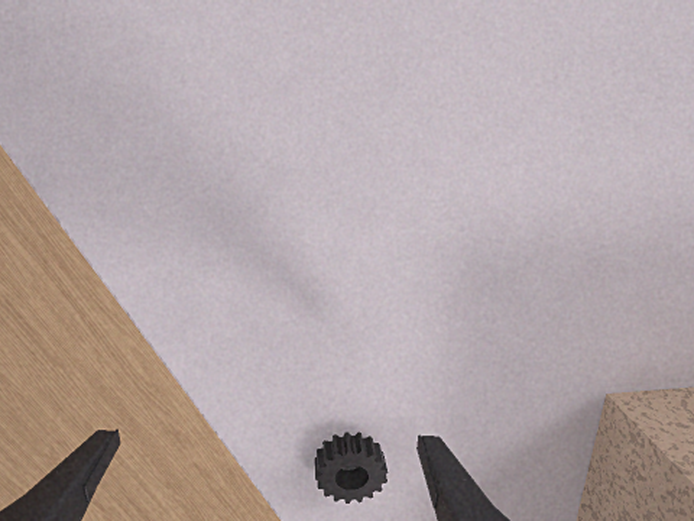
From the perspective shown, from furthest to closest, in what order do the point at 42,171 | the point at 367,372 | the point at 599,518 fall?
the point at 599,518 → the point at 367,372 → the point at 42,171

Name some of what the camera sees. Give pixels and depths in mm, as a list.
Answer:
- gear (354, 478): 170 mm

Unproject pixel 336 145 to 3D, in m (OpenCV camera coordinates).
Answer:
(-0.003, -0.032, 0.124)

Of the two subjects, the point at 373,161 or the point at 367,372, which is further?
the point at 367,372

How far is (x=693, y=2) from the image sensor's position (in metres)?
0.121

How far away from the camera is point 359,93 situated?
0.393 feet

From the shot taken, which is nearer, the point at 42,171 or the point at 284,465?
the point at 42,171

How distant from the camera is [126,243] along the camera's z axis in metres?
0.128

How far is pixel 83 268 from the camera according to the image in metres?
0.990

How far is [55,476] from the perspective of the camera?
0.098m

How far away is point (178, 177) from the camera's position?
0.402ft

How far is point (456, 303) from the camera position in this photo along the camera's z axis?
14.9 centimetres

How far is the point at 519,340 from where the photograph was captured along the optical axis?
157 millimetres

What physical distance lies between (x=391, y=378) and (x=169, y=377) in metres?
1.118

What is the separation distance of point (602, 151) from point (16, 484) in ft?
5.425

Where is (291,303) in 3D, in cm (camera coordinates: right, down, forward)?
(-1.8, 1.4, 14.2)

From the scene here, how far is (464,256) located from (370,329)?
0.125 feet

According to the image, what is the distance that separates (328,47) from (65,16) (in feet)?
0.216
